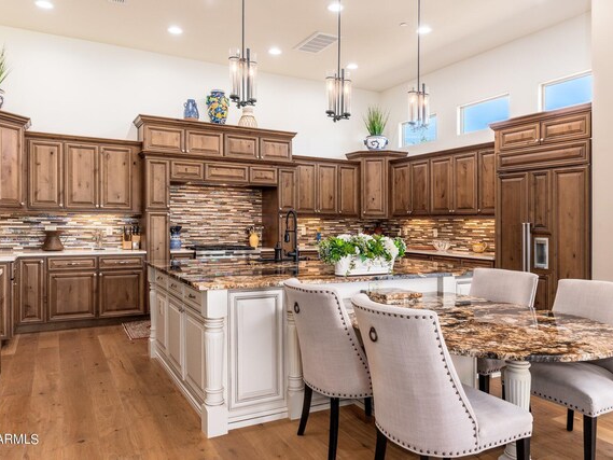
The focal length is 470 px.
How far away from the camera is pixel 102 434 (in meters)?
2.89

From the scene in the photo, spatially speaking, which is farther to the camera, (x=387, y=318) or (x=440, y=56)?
(x=440, y=56)

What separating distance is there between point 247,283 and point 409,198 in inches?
201

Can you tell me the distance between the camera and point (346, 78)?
12.6ft

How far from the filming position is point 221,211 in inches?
280

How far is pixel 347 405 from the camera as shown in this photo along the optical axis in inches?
132

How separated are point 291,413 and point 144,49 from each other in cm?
550

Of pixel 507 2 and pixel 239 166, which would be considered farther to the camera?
pixel 239 166

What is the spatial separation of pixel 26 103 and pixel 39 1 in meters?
1.36

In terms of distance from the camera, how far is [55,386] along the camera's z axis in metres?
3.74

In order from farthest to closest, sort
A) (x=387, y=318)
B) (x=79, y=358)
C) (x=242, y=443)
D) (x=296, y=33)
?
(x=296, y=33), (x=79, y=358), (x=242, y=443), (x=387, y=318)

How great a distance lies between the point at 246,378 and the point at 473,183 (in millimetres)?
4535

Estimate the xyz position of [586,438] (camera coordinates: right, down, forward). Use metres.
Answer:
(1.36, 1.01, 2.28)

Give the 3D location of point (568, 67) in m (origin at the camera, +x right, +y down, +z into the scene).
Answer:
(3.11, -1.93, 5.60)

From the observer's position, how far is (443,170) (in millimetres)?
6858

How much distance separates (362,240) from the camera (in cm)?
330

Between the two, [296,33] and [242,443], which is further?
[296,33]

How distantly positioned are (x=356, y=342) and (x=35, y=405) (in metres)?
2.44

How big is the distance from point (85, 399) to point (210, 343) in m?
1.34

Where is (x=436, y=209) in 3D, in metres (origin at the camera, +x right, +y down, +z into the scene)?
(1.93, -0.30, 6.99)

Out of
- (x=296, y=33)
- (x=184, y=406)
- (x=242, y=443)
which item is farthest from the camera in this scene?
(x=296, y=33)

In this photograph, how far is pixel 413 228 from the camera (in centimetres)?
794

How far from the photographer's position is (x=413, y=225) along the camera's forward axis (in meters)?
7.94
